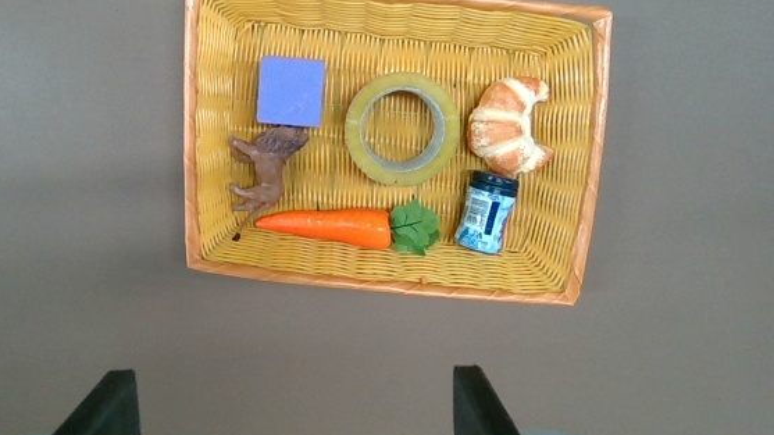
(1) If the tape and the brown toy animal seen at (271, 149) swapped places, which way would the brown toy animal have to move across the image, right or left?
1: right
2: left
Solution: 1
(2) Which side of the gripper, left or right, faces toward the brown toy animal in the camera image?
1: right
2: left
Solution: 2
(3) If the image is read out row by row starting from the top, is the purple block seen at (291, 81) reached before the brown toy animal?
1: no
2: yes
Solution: 2
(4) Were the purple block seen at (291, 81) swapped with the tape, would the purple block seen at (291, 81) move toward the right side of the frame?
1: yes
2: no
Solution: 1
